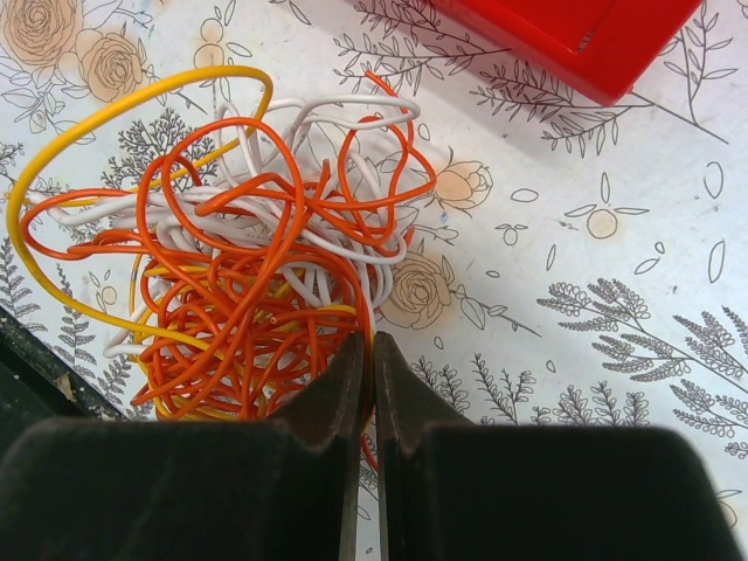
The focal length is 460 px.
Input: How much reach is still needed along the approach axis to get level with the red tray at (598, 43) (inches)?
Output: I'd say 1.3 in.
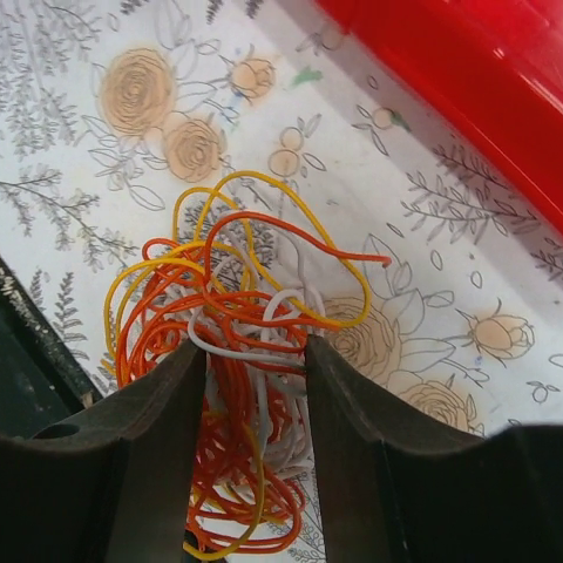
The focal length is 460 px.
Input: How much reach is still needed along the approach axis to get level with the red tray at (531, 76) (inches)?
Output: I'd say 1.5 in.
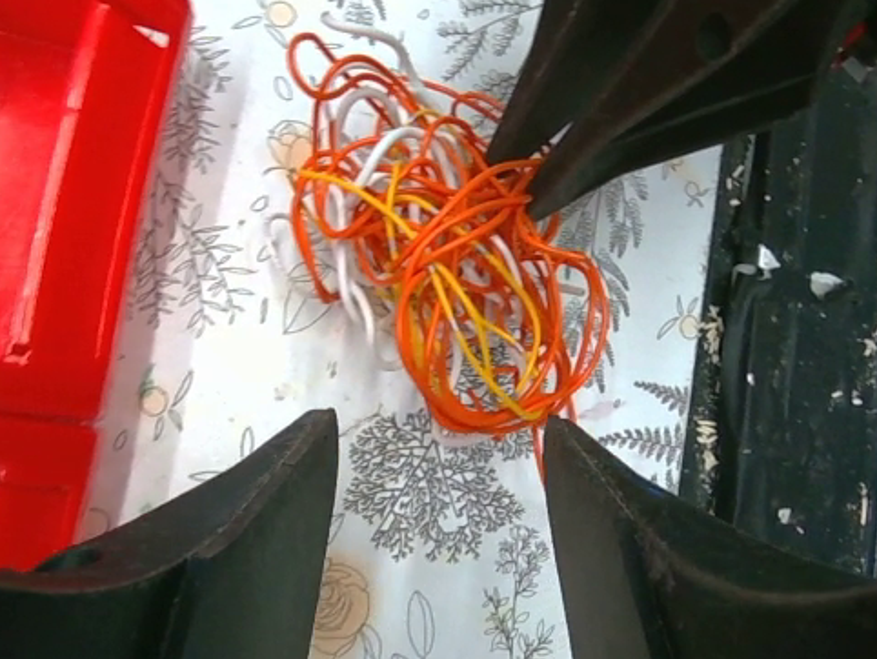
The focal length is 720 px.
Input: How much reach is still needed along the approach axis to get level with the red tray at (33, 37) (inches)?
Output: I'd say 4.8 in.
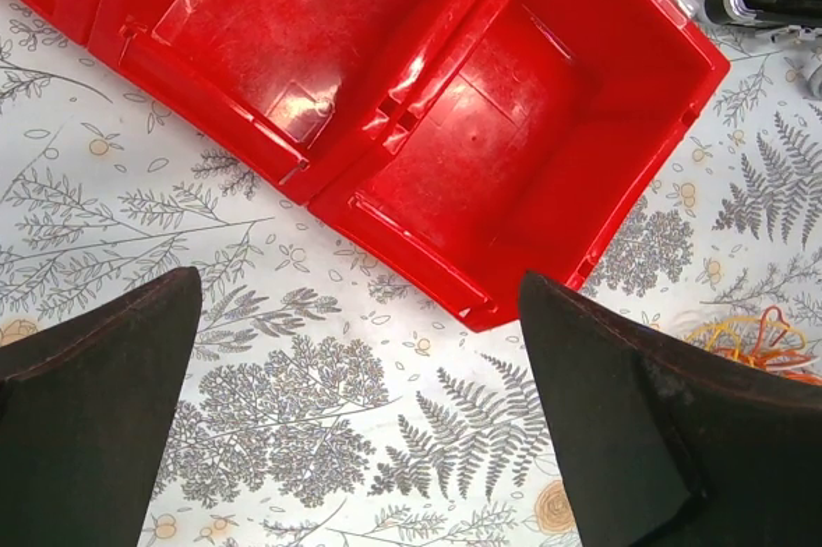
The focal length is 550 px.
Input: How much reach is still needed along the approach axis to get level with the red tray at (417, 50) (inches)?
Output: I'd say 4.5 in.
